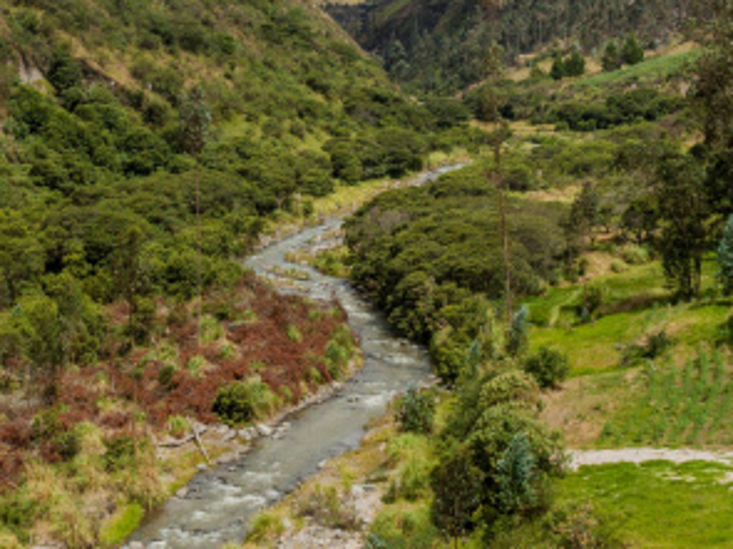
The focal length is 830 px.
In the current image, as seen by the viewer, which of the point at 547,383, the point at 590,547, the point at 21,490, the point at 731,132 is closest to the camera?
the point at 590,547

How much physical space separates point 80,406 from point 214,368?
7918mm

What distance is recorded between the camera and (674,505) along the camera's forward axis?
23.3 m

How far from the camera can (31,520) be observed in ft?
87.1

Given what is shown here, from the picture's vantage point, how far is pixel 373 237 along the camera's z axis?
69.0m

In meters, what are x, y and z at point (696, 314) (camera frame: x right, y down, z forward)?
(15.48, 1.76, 40.49)

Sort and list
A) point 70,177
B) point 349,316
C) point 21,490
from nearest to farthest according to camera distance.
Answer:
1. point 21,490
2. point 349,316
3. point 70,177

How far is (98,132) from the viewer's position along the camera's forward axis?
249 ft

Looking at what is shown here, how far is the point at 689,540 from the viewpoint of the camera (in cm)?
2106

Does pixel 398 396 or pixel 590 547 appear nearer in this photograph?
pixel 590 547

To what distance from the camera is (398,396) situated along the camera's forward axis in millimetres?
40726

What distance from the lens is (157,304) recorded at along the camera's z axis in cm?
4696

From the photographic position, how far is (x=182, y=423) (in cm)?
3589

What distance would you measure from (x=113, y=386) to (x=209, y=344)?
7510 mm

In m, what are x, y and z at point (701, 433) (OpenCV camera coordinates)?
(10.91, 5.12, 28.40)

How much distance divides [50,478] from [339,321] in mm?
24328

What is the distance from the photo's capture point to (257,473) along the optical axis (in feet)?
111

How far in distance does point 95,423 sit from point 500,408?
16.2 metres

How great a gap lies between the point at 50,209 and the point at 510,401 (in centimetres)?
3866

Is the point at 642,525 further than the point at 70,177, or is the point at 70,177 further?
the point at 70,177

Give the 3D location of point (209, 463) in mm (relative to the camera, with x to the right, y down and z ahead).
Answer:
(-6488, 7641, 34401)

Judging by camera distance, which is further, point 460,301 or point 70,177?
point 70,177

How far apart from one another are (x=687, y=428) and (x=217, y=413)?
19755 mm
